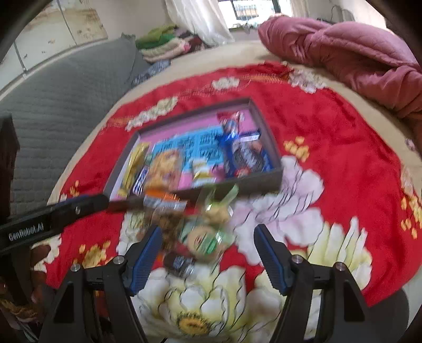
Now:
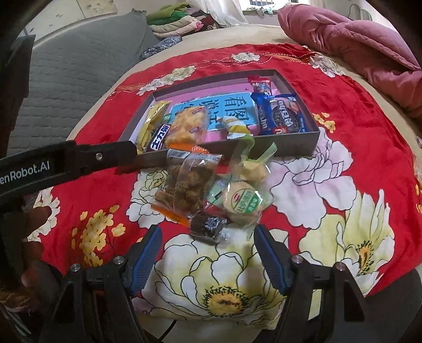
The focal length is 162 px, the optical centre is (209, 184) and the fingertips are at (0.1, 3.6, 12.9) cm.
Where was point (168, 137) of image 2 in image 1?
[146, 183]
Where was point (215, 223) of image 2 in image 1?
[181, 263]
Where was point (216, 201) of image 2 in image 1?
[184, 243]
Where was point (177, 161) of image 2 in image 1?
[150, 209]
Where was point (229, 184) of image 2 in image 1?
[193, 229]
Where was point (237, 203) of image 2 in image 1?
[199, 246]
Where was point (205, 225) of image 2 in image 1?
[172, 264]
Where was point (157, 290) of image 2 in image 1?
[141, 313]
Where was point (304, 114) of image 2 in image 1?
[271, 148]
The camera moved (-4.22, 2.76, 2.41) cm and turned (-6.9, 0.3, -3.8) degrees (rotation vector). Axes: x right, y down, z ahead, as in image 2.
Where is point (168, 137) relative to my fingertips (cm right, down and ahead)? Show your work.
Same point in image 1: (146, 183)
Lens distortion: too large to triangulate
Depth ≈ 20.9 cm
Right of the camera ≈ -5.5 cm
Down from the camera ≈ -6.4 cm
From the fingertips = (right, down, depth) - fingertips = (-5.5, -6.4, 20.9) - (0.1, 3.6, 12.9) = (-5.6, -10.0, 8.0) cm
Between the fingers? no
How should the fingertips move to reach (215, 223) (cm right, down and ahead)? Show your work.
Same point in image 1: (181, 263)
Lens distortion: too large to triangulate
Depth ≈ 14.3 cm
Right of the camera = (x - centre x) * depth / focal length = (215 - 209) * 14.3 / 162 = 0.5 cm
Down from the camera = (y - centre y) * depth / focal length = (223 - 184) * 14.3 / 162 = 3.4 cm
From the fingertips = (right, down, depth) - fingertips = (0.5, 3.4, 14.3) - (0.1, 3.6, 12.9) = (0.4, -0.2, 1.4) cm
Between the fingers? maybe
